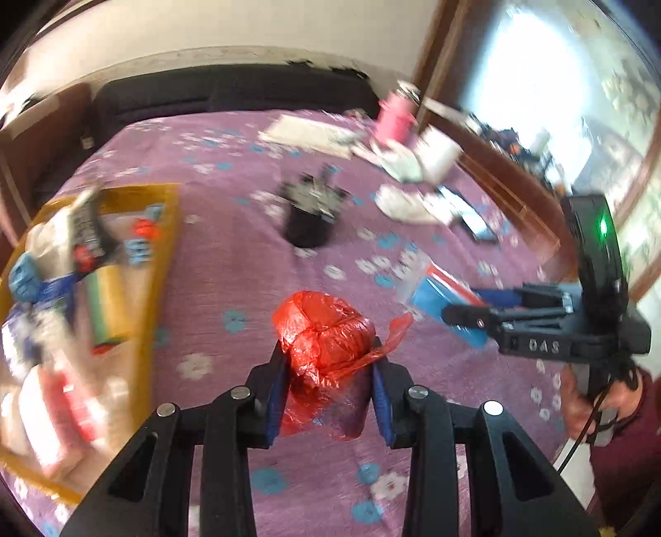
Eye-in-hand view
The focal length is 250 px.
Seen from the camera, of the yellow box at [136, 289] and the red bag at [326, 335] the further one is the yellow box.
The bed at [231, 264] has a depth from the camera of 0.237 m.
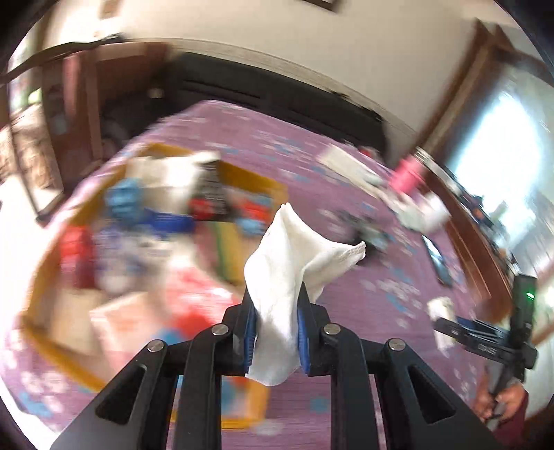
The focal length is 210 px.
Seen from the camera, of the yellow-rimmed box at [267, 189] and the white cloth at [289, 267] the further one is the yellow-rimmed box.
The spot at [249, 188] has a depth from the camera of 0.335 m.
